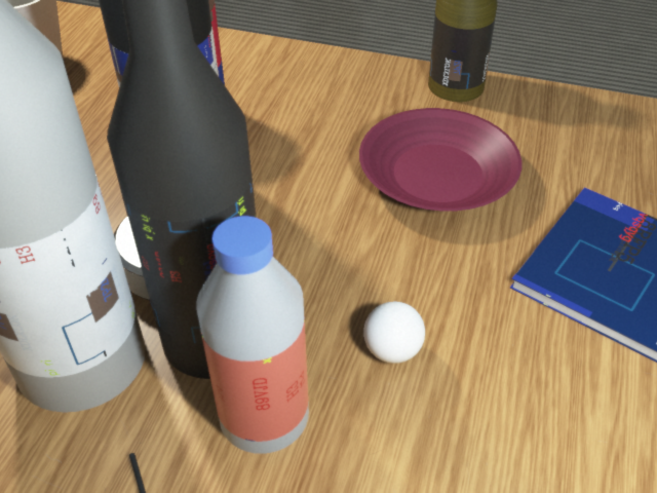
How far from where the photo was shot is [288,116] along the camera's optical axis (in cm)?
75.4

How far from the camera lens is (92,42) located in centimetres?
84.9

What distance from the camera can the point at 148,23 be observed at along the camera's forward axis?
37.2cm

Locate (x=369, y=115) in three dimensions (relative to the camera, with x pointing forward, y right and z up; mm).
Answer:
(754, 40, 128)

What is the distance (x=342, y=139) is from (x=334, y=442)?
320 millimetres

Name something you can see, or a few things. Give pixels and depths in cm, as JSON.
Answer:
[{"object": "bottle", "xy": [254, 339], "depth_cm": 41.6}, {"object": "ball", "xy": [394, 332], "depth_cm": 51.9}, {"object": "plate", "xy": [440, 159], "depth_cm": 70.0}]

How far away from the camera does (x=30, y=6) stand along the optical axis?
2.410ft

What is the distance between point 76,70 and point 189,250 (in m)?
0.444

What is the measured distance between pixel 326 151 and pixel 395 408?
280 millimetres

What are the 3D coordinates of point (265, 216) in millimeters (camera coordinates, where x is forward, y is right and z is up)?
(655, -53, 25)

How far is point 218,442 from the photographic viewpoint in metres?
0.506

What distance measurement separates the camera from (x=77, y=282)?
451 mm

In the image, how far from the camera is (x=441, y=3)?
0.714 meters

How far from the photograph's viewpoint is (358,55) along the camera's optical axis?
83.0 centimetres

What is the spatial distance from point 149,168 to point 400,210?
295 millimetres

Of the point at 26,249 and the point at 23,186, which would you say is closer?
the point at 23,186

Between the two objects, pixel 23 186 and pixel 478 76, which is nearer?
pixel 23 186
